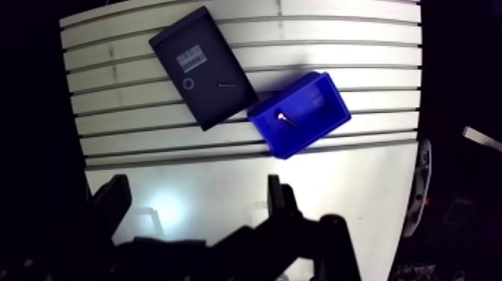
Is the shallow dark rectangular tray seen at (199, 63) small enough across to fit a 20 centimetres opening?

Yes

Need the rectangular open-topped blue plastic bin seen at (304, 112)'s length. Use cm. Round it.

17

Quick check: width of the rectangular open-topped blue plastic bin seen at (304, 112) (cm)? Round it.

11

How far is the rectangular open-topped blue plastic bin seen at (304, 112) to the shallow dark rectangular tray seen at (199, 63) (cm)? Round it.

23

